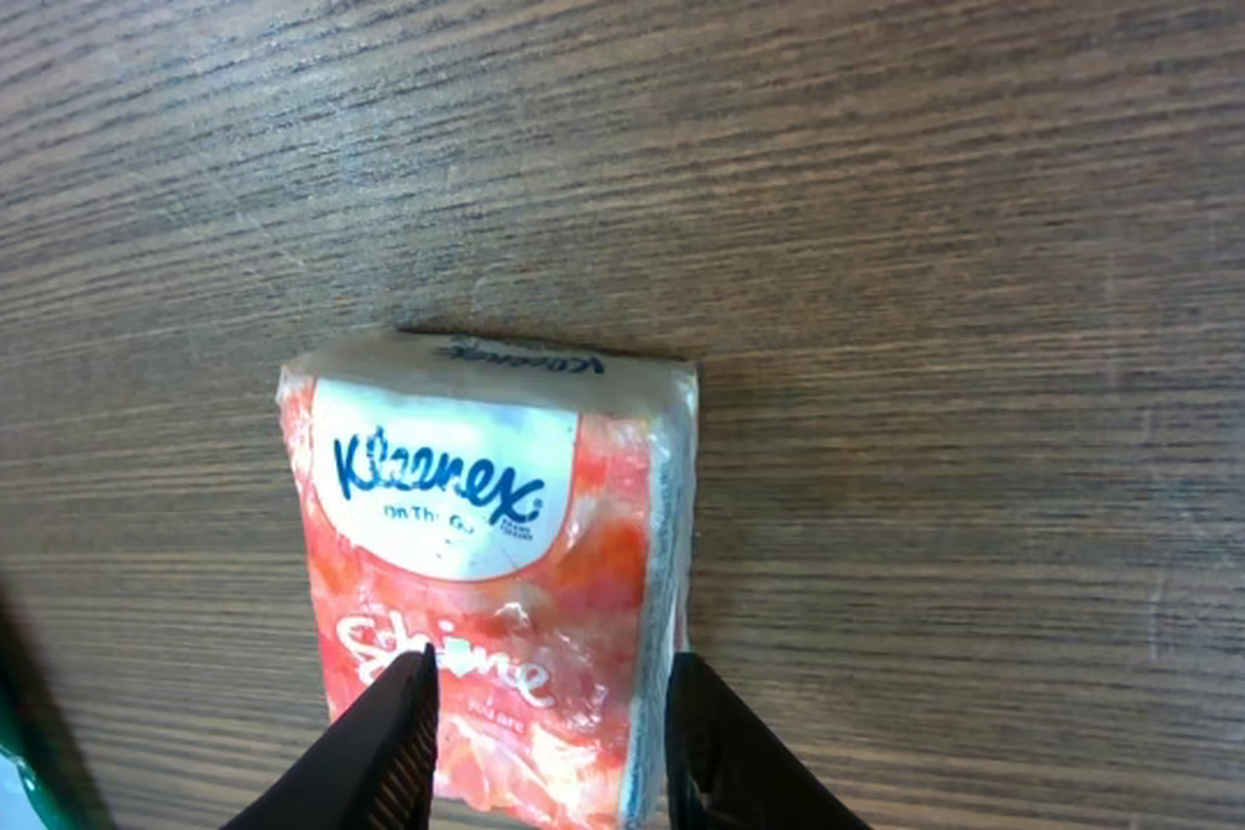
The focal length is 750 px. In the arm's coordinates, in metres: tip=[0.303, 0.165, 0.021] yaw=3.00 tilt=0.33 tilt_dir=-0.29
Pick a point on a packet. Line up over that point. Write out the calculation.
Packet: pixel (494, 457)
Going straight down, the gripper lands at: (561, 661)
Gap right in the image ~ -0.009 m
Gap up in the image ~ 0.029 m
Image right, in the arm's axes = (cos(yaw), sin(yaw)) = (cos(3.00), sin(3.00)) = (-0.990, 0.141)
Image up, in the arm's axes = (-sin(yaw), cos(yaw)) = (-0.141, -0.990)
Move = gap right * image right + gap up * image up = -0.009 * (-0.990, 0.141) + 0.029 * (-0.141, -0.990) = (0.005, -0.030) m
Target = tip + move = (0.303, 0.165) + (0.005, -0.030) = (0.308, 0.135) m
Distance to move = sqrt(0.005**2 + (-0.030)**2) = 0.030 m
Lined up before the move (within 0.02 m)? 0.030 >= 0.02, so no
